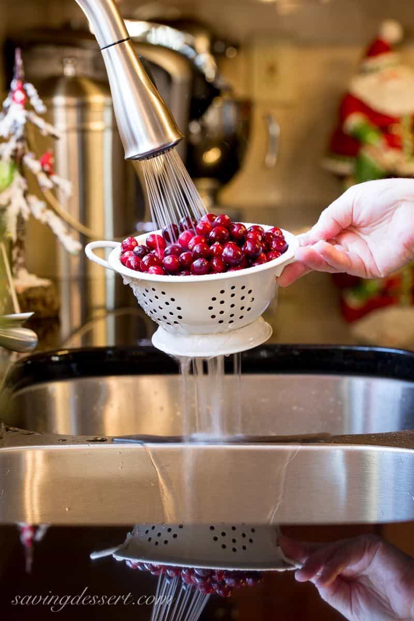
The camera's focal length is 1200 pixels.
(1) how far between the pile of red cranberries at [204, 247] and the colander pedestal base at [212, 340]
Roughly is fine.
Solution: 8 cm
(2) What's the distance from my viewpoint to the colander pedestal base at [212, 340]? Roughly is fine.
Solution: 94 cm
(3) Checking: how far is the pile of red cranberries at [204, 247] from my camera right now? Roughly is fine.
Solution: 91 cm
